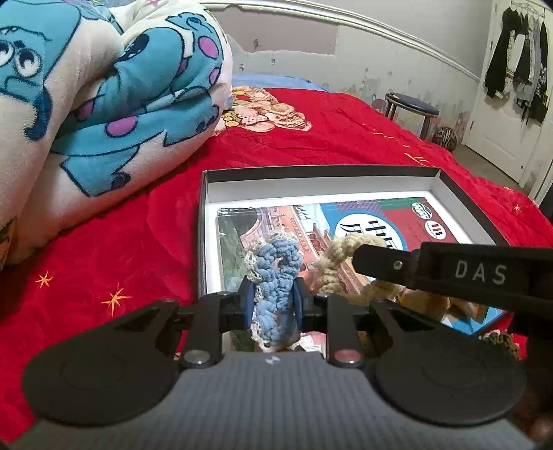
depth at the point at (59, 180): 7.3 inches
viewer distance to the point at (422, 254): 3.5 inches
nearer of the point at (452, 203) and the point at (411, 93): The point at (452, 203)
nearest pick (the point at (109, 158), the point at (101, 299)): The point at (101, 299)
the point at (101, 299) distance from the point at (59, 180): 5.0 inches
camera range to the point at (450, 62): 56.9 inches
